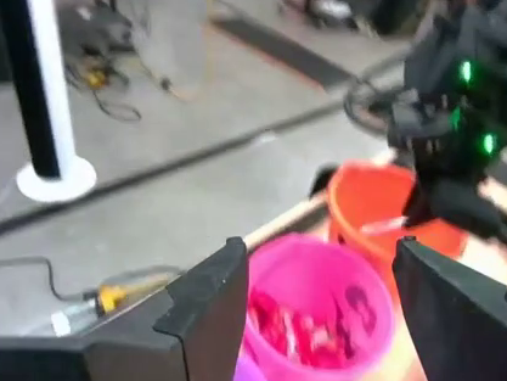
- On the wrist camera, does the arm need to shift up or down to be pointed dead at the round pink plastic bucket at (315, 275)? Answer in a sentence.
- To line up on the round pink plastic bucket at (315, 275), the camera view shows the gripper should go down.
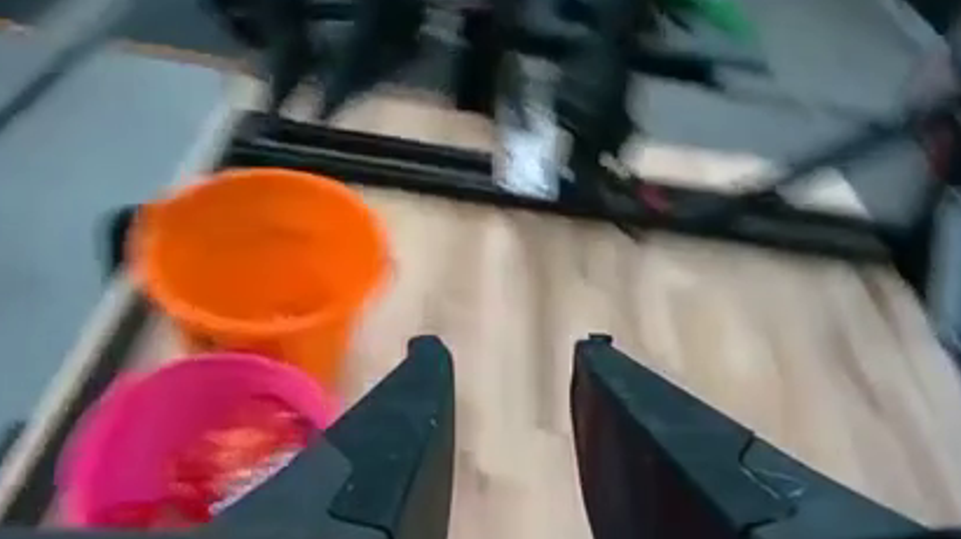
- On the wrist camera, does the arm need to shift up or down to be pointed dead at the round pink plastic bucket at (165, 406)? Answer in a sentence.
- To line up on the round pink plastic bucket, the camera view shows the gripper should go down.
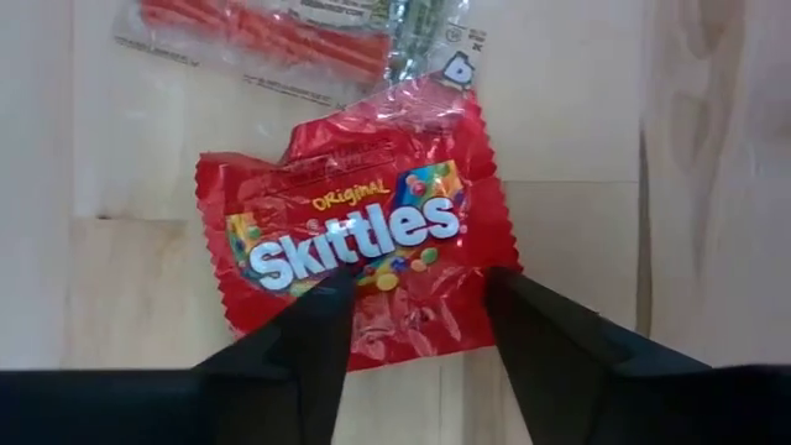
- On the wrist camera, does the arm need to shift up or down to be pointed dead at the red packet at (380, 199)? Answer in a sentence.
- To line up on the red packet at (380, 199), the camera view shows the gripper should go up.
